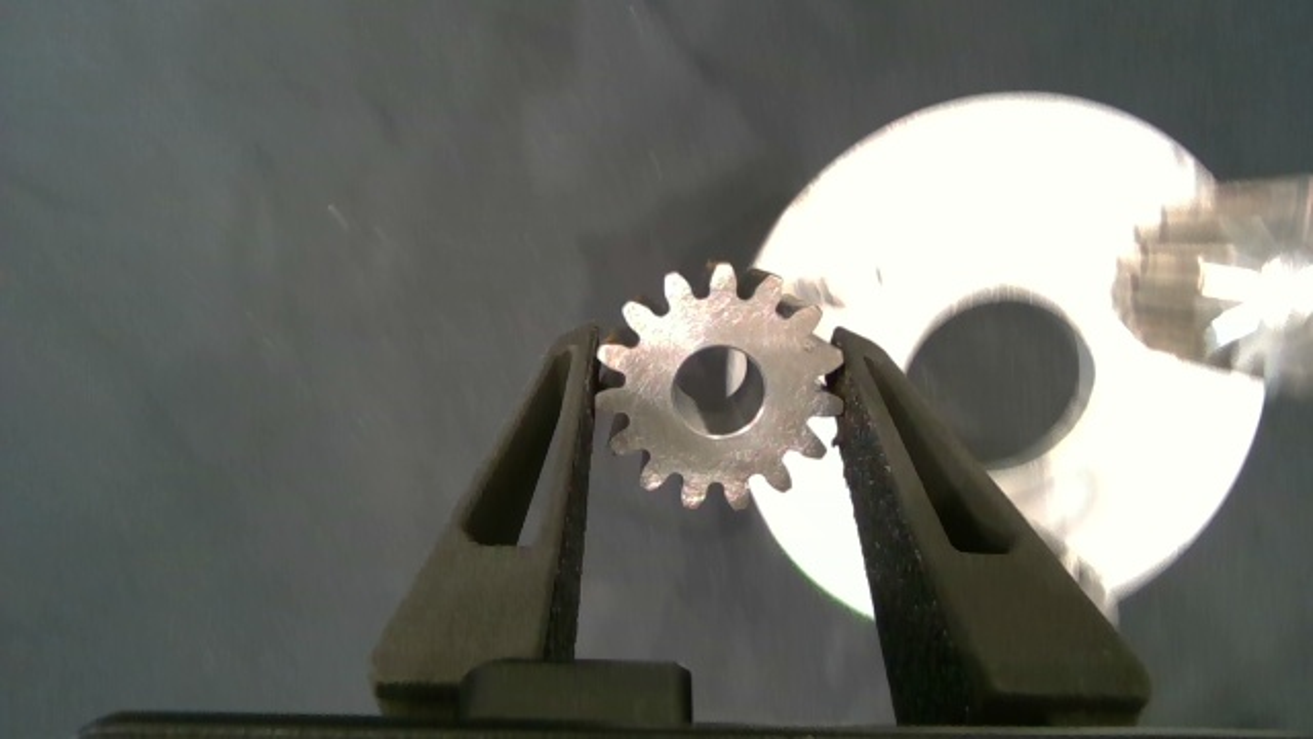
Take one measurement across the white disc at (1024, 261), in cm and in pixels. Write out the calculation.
Actual size ≈ 12.8 cm
Opposite edges: (880, 132), (1244, 457)
Size in pixels = sqrt((1244 - 880)^2 + (457 - 132)^2) = 488 px
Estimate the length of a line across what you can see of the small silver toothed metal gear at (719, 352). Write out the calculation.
Actual size ≈ 3.7 cm
Opposite edges: (719, 263), (719, 485)
Size in pixels = 485 - 263 = 222 px
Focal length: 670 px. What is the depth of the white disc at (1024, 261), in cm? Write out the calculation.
Distance = focal length * actual size / size in pixels = 670 * 12.8 / 488 = 17.6 cm
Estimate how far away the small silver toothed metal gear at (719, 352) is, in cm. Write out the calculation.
Distance = focal length * actual size / size in pixels = 670 * 3.7 / 222 = 11.2 cm
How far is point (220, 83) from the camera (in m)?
0.164
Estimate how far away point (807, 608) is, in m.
0.189
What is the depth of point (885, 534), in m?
0.092
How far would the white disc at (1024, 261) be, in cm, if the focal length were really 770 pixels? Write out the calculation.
Distance = focal length * actual size / size in pixels = 770 * 12.8 / 488 = 20.2 cm
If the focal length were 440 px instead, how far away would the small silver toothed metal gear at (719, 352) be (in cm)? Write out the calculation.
Distance = focal length * actual size / size in pixels = 440 * 3.7 / 222 = 7.3 cm
